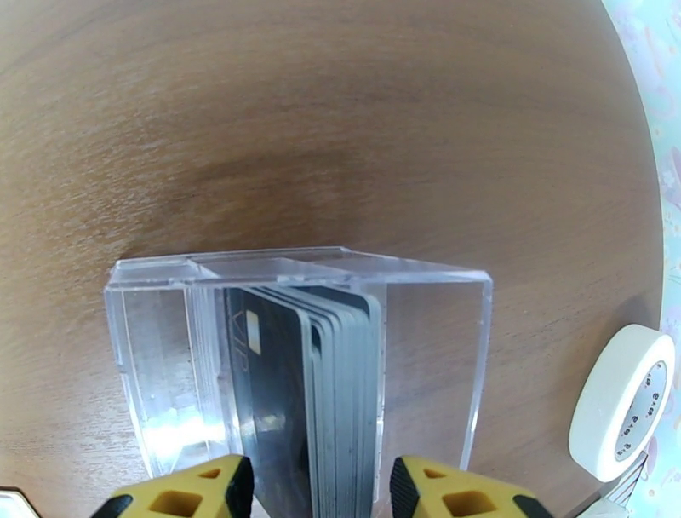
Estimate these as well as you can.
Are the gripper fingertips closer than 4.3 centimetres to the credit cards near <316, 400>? yes
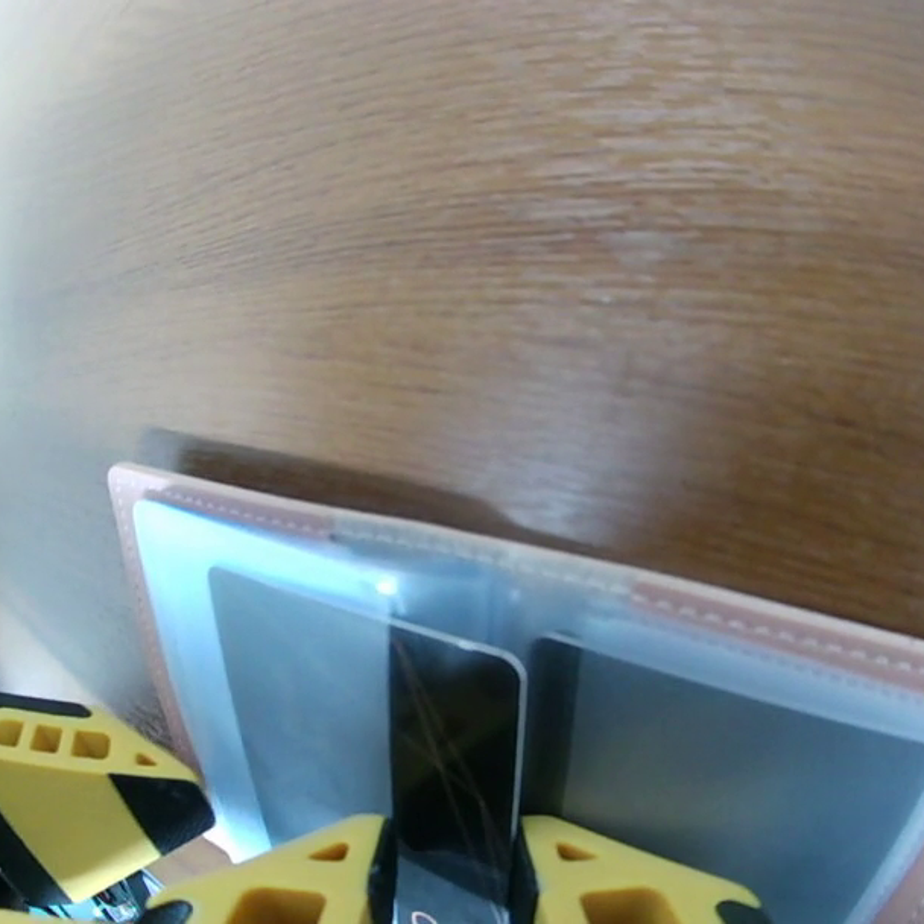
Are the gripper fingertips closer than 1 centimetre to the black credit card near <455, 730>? no
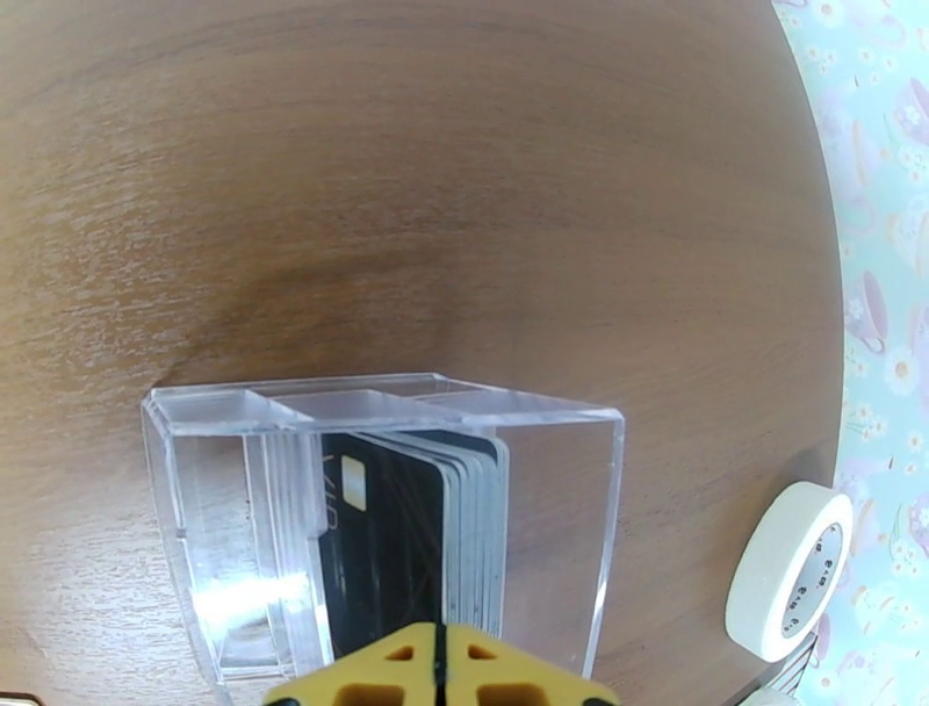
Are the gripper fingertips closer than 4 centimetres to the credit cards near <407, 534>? yes
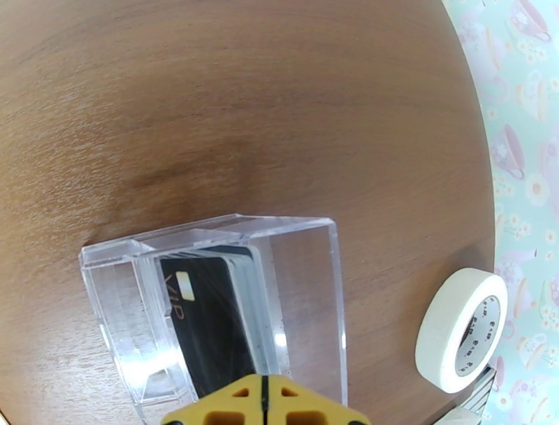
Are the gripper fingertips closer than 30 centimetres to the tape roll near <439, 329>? yes
